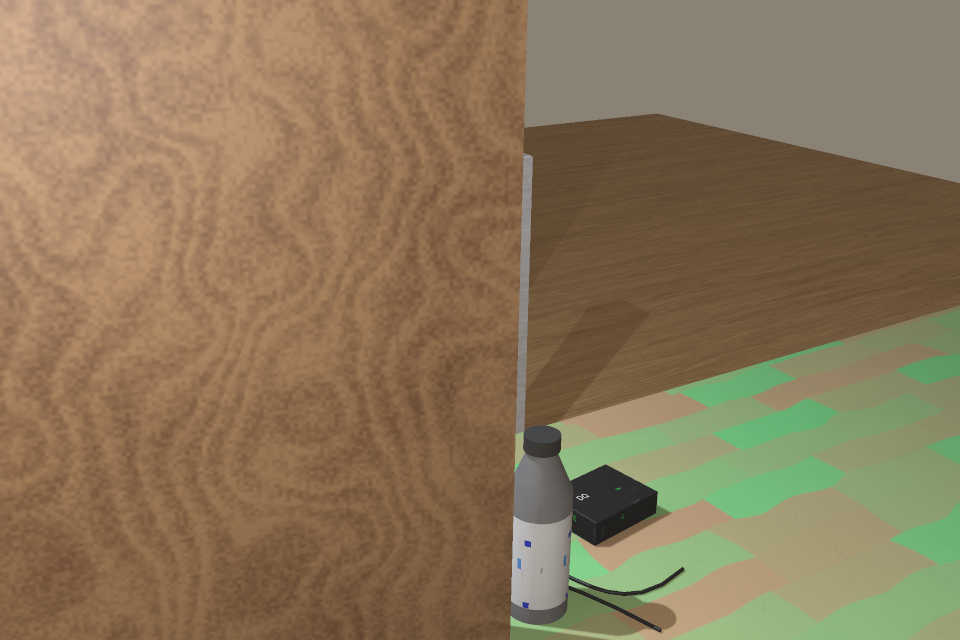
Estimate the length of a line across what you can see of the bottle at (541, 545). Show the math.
Real size ~ 16.9 cm
Edge pixels: (539, 624), (545, 426)
Size in the image = sqrt((545 - 539)**2 + (624 - 426)**2) = 198 px
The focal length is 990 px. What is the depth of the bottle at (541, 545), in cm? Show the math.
Depth = focal length * real size / size in the image = 990 * 16.9 / 198 = 84.5 cm
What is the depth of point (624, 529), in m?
0.945
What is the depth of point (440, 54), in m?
0.377
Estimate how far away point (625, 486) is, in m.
0.972
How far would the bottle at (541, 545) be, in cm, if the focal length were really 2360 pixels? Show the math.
Depth = focal length * real size / size in the image = 2360 * 16.9 / 198 = 201.4 cm
